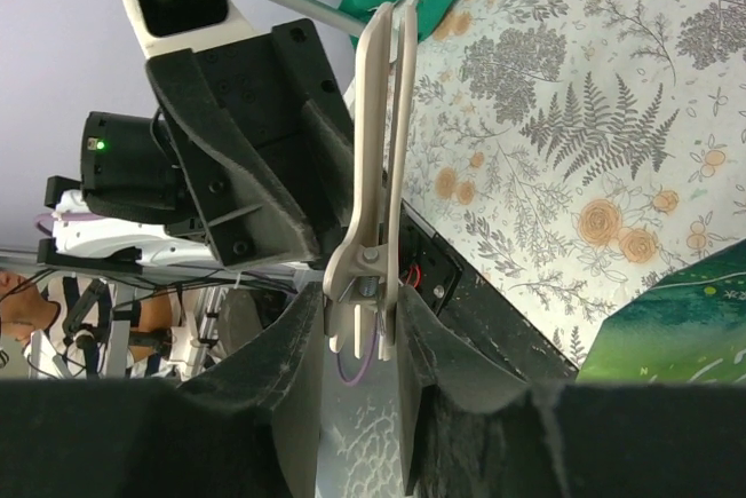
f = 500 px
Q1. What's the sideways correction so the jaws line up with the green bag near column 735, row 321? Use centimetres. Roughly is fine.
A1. right: 16 centimetres

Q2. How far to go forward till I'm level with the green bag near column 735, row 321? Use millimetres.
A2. ~25 millimetres

